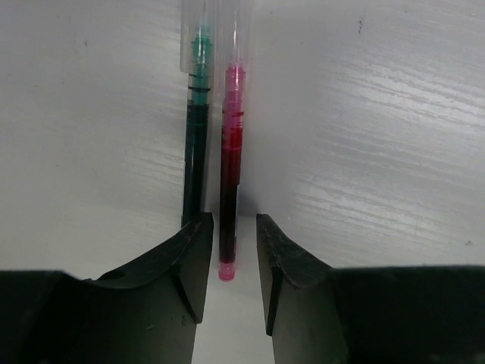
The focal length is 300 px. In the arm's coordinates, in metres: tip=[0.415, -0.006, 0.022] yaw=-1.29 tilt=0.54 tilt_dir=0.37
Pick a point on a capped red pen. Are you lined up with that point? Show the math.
Capped red pen: at (230, 152)
Where the gripper would land: (233, 217)
Error right in the picture ≈ 0.000 m
Error up in the picture ≈ 0.034 m
Picture right, in the arm's axes = (cos(yaw), sin(yaw)) = (cos(-1.29), sin(-1.29)) = (0.277, -0.961)
Picture up, in the arm's axes = (-sin(yaw), cos(yaw)) = (0.961, 0.277)
Move = error right * picture right + error up * picture up = 0.000 * (0.277, -0.961) + 0.034 * (0.961, 0.277) = (0.033, 0.009) m
Goal = tip + move = (0.415, -0.006) + (0.033, 0.009) = (0.448, 0.003) m
Length of the move = sqrt(0.033^2 + 0.009^2) = 0.034 m
Lined up (within 0.02 m)? 0.034 >= 0.02, so no
